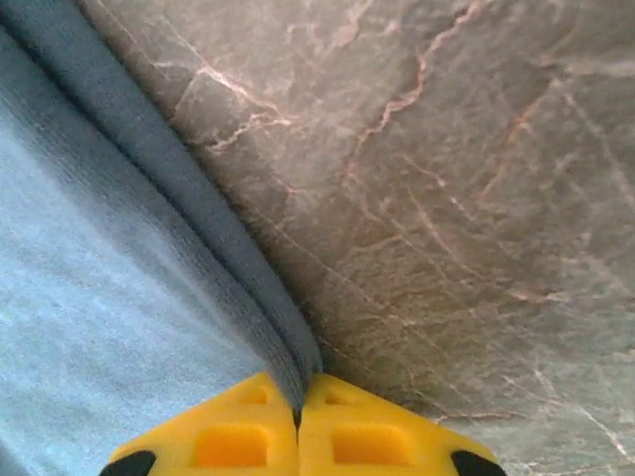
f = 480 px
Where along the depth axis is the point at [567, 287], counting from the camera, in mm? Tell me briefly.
The estimated depth of the point at [567, 287] from the camera is 62 mm.

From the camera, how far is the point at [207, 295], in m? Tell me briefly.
From the lens, the point at [207, 295] is about 0.078 m away.

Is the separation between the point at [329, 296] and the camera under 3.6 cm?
nope

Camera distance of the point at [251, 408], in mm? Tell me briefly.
From the viewpoint of this photo, the point at [251, 408] is 76 mm away.

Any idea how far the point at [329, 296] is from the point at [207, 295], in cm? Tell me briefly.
From the point at [329, 296] to the point at [207, 295] it is 2.1 cm.

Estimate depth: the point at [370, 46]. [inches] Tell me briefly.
Looking through the camera, the point at [370, 46] is about 2.1 in away.

